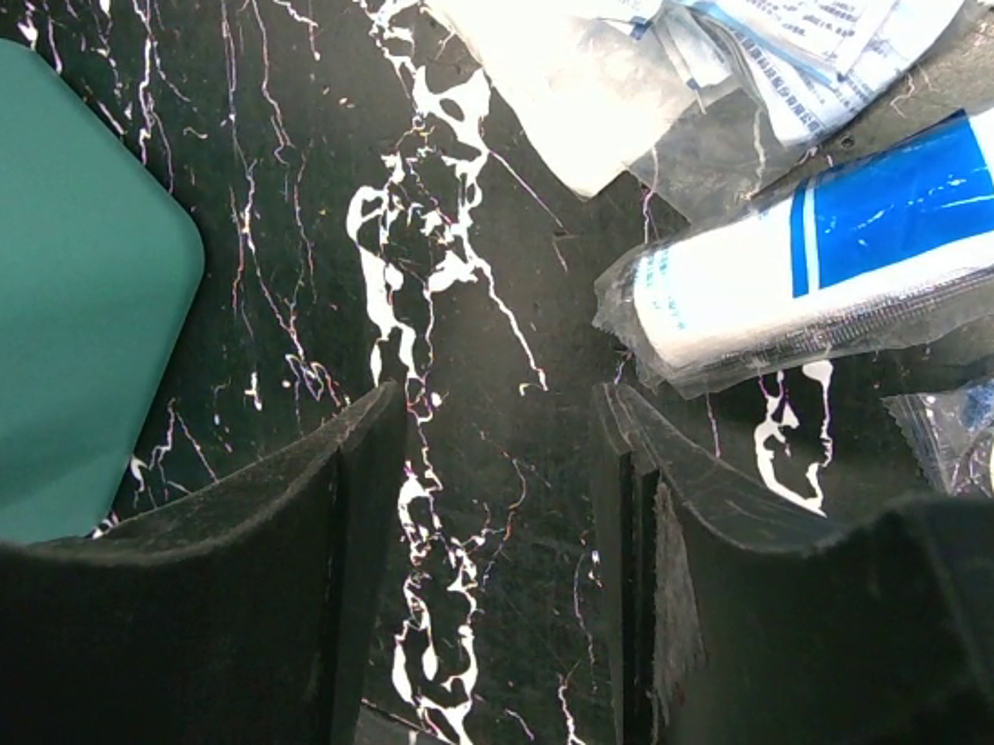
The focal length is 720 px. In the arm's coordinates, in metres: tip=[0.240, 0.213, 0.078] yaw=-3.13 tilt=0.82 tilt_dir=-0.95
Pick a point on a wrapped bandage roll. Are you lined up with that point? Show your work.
Wrapped bandage roll: at (825, 266)
Where the gripper would land if lowered vertically: (620, 330)
Offset right in the picture ≈ 0.057 m
Offset up in the picture ≈ 0.027 m
Picture right, in the arm's axes = (cos(yaw), sin(yaw)) = (cos(-3.13), sin(-3.13)) = (-1.000, -0.012)
Picture up, in the arm's axes = (-sin(yaw), cos(yaw)) = (0.012, -1.000)
Move = offset right × picture right + offset up × picture up = 0.057 × (-1.000, -0.012) + 0.027 × (0.012, -1.000) = (-0.057, -0.028) m
New position = tip + move = (0.240, 0.213) + (-0.057, -0.028) = (0.183, 0.185) m
Length of the move = √((-0.057)² + (-0.028)²) = 0.064 m
Lined up (within 0.02 m)? 0.064 ≥ 0.02, so no
